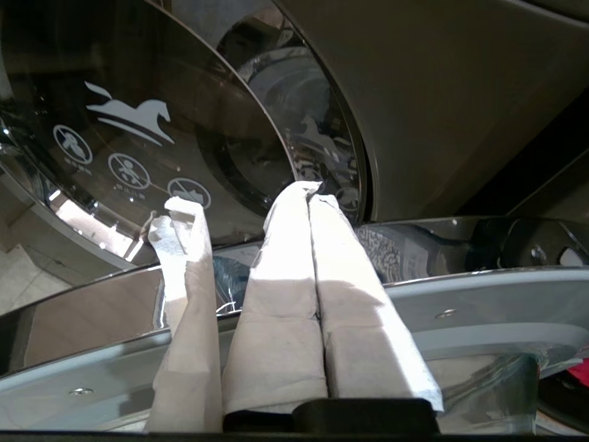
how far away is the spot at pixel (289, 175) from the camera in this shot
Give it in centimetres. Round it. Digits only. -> 40
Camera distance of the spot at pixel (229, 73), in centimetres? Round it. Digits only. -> 32
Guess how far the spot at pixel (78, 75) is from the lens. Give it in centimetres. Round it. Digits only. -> 37
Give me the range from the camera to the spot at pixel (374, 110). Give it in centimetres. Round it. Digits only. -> 30
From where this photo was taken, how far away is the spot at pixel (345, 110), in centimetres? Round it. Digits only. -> 31
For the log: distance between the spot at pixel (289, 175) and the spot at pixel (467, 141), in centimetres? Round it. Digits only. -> 16
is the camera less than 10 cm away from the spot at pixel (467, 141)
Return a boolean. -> false
